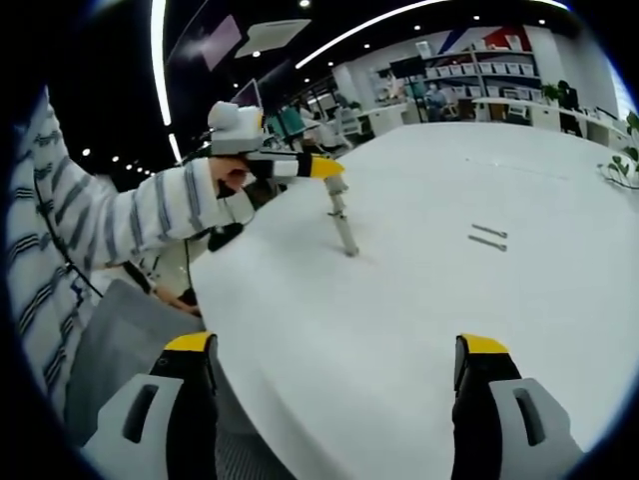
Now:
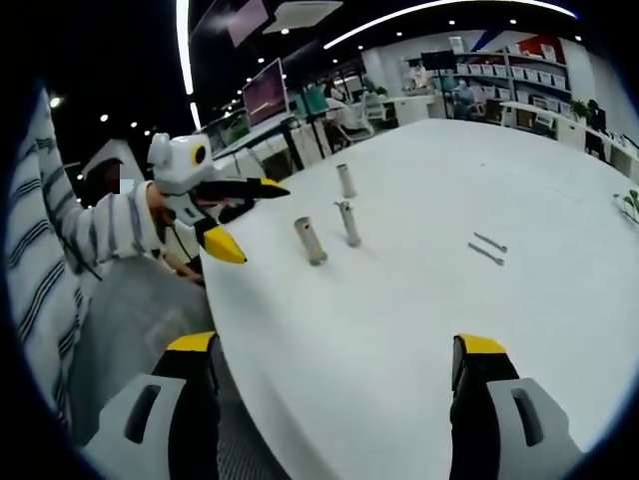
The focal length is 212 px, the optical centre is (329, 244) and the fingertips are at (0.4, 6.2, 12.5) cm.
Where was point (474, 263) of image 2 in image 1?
[474, 255]
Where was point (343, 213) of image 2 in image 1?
[338, 223]
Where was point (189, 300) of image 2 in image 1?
[184, 326]
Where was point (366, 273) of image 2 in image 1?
[368, 279]
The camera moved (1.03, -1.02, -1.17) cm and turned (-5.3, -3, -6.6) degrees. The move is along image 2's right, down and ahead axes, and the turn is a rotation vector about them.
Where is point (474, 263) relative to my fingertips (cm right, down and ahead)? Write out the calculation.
Match in image 1: (474, 255)
Lens distortion: too large to triangulate
Depth by eye ≈ 19.8 cm
Right of the camera ≈ 16.4 cm
Down from the camera ≈ 2.2 cm
Offset = (right, down, depth) - fingertips = (16.4, 2.2, 19.8) - (0.4, 6.2, 12.5) = (16.0, -4.0, 7.3) cm
Is that point where the fingertips would close? no
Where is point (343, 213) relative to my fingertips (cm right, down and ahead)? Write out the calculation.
Match in image 1: (338, 223)
Lens distortion: small
Corrected for the turn = (338, 223) rotated by (5.3, 3, 6.6) degrees = (353, 205)
Disparity in x = 353 - 343 = 10 px
Pixels from centre = 353 - 329 = 24 px
Depth = (focal length · move right - pixels from centre · move ahead) / disparity = (212 · 1.03 - 24 · (-1.17)) / 10 = (218.36 - (-28.08)) / 10 = 246.44 / 10 = 24.6 cm
Right of the camera = (x - centre x) · depth / focal length = (343 - 329) · 24.6 / 212 = 1.6 cm
Down from the camera = (y - centre y) · depth / focal length = (213 - 244) · 24.6 / 212 = -3.6 cm
Offset = (right, down, depth) - fingertips = (1.6, -3.6, 24.6) - (0.4, 6.2, 12.5) = (1.2, -9.8, 12.1) cm
Is that point where the fingertips would close? no
